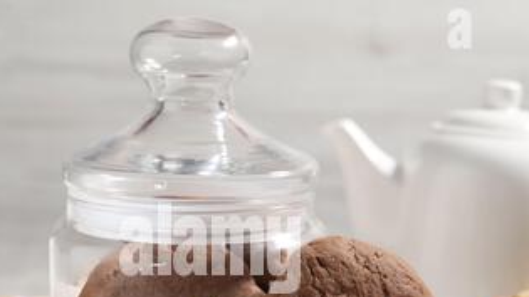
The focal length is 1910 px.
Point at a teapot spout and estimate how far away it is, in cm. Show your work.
Position in the image: (366, 182)
Edge pixels: (345, 119), (388, 247)
Span in the image = √((388 − 345)² + (247 − 119)²) = 135 px
True span ≈ 6.2 cm
Depth = focal length × true span / span in the image = 1910 × 6.2 / 135 = 87.7 cm
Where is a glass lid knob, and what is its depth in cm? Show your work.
Position in the image: (188, 57)
Edge pixels: (131, 57), (247, 57)
Span in the image = 247 − 131 = 116 px
True span ≈ 4.2 cm
Depth = focal length × true span / span in the image = 1910 × 4.2 / 116 = 69.2 cm
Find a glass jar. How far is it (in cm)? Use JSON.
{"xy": [175, 240], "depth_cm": 67.1}
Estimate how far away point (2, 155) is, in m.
1.112
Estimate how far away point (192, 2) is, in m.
1.056
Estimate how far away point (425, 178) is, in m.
0.855
